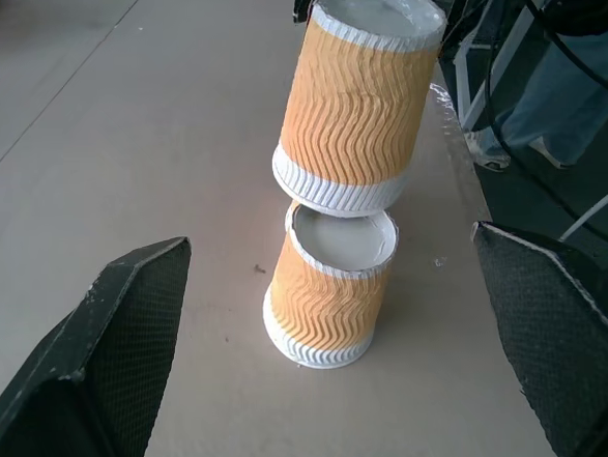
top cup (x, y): 363,94
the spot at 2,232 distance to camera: 267 mm
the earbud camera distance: no earbud in view
